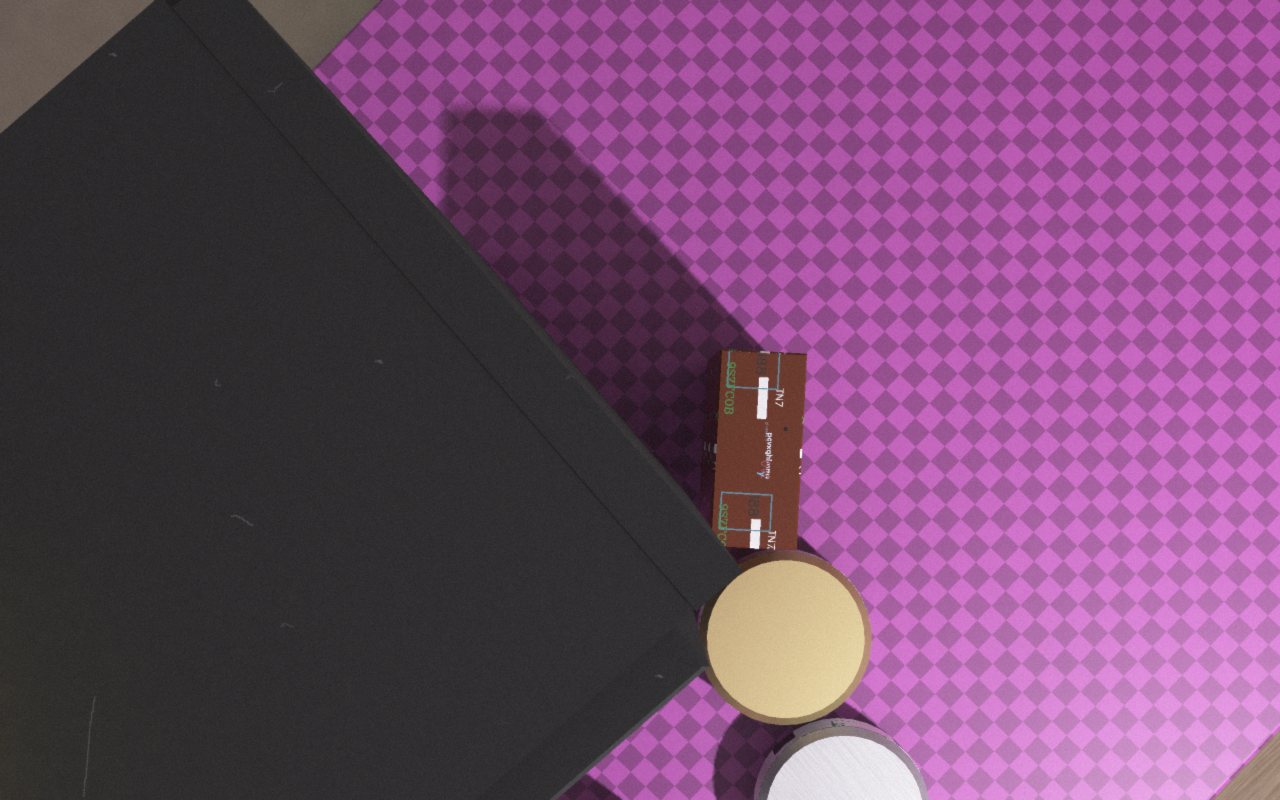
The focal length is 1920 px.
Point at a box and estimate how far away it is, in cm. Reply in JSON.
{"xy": [753, 447], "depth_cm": 81.3}
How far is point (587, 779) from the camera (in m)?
0.971
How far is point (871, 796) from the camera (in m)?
0.936
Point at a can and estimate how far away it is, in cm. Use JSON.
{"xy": [786, 637], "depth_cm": 93.7}
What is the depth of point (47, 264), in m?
0.373
